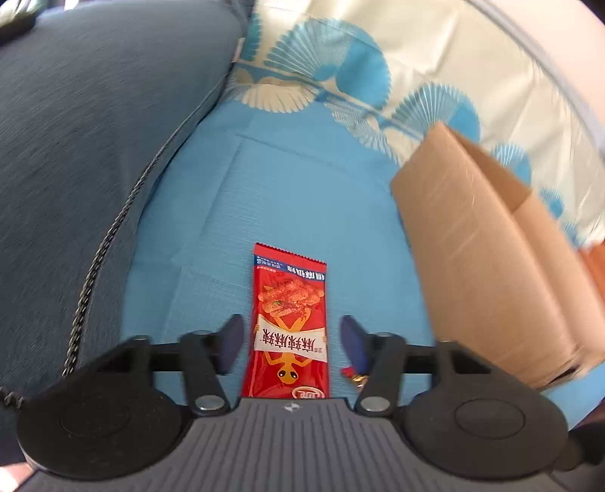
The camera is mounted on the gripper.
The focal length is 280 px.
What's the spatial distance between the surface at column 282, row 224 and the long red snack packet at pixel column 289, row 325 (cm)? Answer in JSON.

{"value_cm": 11.6}

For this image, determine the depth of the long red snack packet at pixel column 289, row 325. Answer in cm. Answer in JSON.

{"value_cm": 20.5}

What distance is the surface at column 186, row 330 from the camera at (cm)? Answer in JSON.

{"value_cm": 18.6}

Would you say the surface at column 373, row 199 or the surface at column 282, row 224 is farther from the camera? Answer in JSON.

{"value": "surface at column 373, row 199"}

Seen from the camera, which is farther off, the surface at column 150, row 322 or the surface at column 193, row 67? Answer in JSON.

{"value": "surface at column 193, row 67"}

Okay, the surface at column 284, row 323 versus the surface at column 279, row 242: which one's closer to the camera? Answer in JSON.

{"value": "surface at column 284, row 323"}

